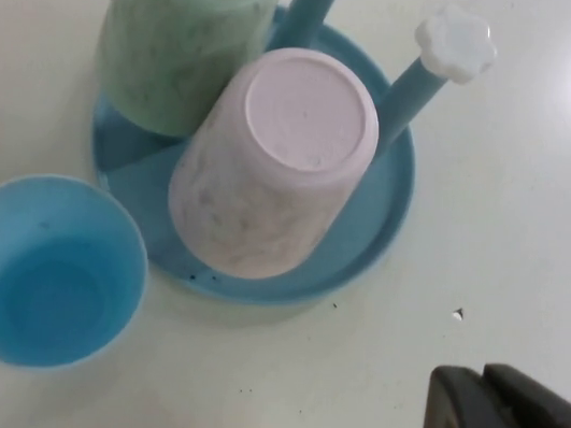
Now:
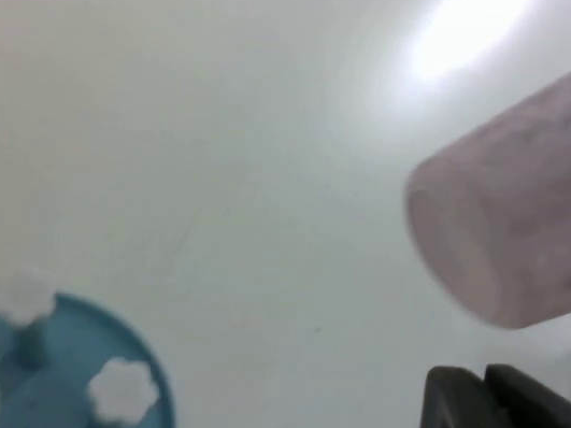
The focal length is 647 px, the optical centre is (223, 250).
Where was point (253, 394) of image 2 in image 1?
[476, 211]
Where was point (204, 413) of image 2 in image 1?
[417, 211]
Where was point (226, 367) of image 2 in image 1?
[452, 174]
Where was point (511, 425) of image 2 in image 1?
on the gripper
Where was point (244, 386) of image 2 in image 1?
[468, 200]
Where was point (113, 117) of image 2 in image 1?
out of view
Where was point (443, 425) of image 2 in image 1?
on the gripper
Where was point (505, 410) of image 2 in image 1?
on the gripper
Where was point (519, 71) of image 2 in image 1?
out of view
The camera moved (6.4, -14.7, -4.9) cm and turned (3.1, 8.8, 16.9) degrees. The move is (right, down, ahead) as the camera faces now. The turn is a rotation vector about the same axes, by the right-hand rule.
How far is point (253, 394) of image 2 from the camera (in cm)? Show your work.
In image 1: (476, 211)
Lens distortion: small
Without the rotation = (476, 211) rotated by (-3.1, -8.8, -16.9) degrees = (352, 192)
Disparity in y = 192 - 394 = -202 px
Pixels from centre = 192 - 250 = -58 px
Depth = (focal length * move down - pixels from centre * move ahead) / disparity = (647 * (-14.7) - (-58) * (-4.9)) / (-202) = (-9510.9 - 284.2) / (-202) = -9795.1 / (-202) = 48.5 cm
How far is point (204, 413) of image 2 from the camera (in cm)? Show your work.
In image 1: (417, 211)
Lens distortion: small
Without the rotation = (417, 211) rotated by (-3.1, -8.8, -16.9) degrees = (300, 208)
Disparity in y = 208 - 413 = -205 px
Pixels from centre = 208 - 250 = -42 px
Depth = (focal length * move down - pixels from centre * move ahead) / disparity = (647 * (-14.7) - (-42) * (-4.9)) / (-205) = (-9510.9 - 205.8) / (-205) = -9716.7 / (-205) = 47.4 cm
